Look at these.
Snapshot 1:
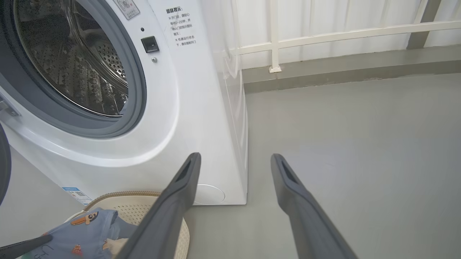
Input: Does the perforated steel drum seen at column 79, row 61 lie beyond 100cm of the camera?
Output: no
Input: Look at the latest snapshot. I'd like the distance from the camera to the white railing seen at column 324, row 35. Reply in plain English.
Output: 92.2cm or so.
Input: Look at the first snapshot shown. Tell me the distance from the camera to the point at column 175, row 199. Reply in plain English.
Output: It's roughly 6.8cm from the lens.
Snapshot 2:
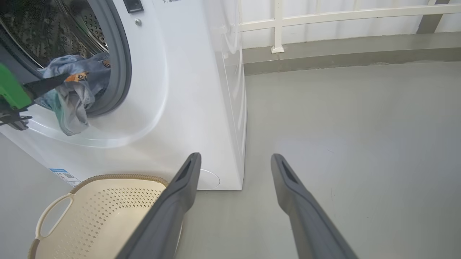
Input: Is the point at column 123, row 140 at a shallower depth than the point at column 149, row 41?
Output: no
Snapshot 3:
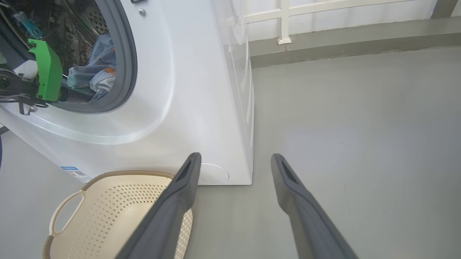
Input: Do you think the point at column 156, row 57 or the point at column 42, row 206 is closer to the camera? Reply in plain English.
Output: Looks like the point at column 156, row 57.
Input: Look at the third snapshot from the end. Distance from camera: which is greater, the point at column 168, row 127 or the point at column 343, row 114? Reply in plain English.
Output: Looks like the point at column 343, row 114.
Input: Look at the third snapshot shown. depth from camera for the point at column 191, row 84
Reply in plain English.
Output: Roughly 26.6cm from the viewpoint.
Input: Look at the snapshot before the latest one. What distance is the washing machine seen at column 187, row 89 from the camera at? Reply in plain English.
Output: Depth: 27.1cm.
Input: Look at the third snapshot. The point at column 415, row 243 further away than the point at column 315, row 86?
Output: no
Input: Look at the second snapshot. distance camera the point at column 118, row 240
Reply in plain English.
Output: 44.6cm, roughly.
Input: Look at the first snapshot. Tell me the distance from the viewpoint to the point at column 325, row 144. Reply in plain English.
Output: About 63.3cm.
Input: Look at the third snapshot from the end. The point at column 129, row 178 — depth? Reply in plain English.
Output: It's roughly 45.3cm from the lens.
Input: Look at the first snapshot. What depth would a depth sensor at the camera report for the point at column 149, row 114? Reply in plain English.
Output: Somewhere near 34.6cm.
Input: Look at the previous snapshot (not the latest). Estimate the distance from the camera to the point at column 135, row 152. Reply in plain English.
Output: The camera is 39.3cm from the point at column 135, row 152.
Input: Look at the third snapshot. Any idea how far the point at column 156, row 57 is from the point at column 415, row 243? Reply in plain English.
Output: Estimated: 58.2cm.
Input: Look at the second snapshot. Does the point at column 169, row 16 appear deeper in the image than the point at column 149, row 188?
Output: no
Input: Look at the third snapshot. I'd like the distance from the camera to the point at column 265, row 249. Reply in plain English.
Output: Close to 37.4cm.
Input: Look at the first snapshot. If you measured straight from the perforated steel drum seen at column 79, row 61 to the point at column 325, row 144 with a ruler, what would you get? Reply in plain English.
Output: Around 87.9cm.
